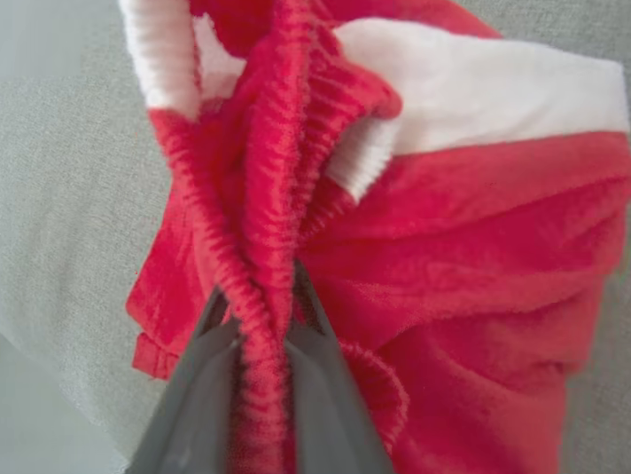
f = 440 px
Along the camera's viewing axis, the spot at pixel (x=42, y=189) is 12 inches out.
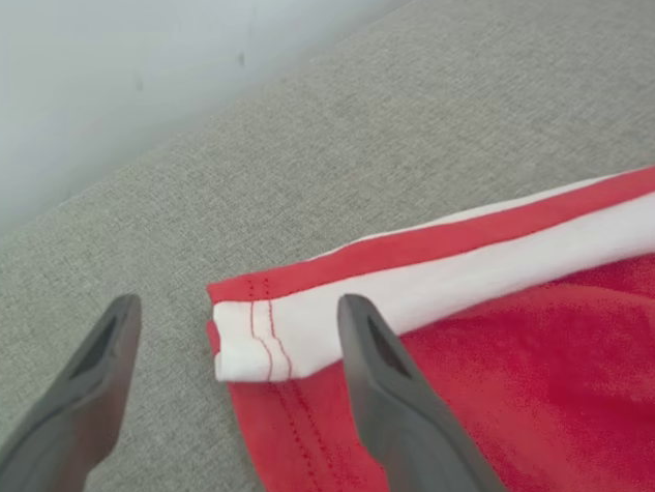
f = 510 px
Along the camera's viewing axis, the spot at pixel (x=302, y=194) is 8 inches out.
